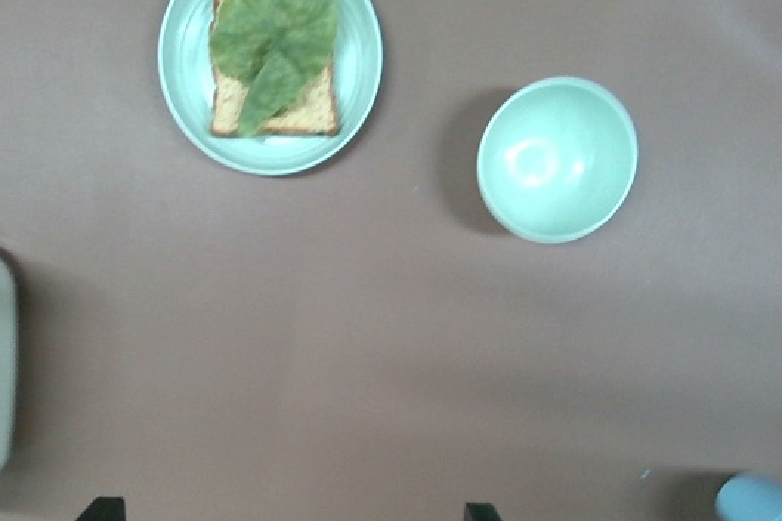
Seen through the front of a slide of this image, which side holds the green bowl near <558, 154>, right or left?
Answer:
Right
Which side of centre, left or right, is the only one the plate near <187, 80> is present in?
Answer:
Left
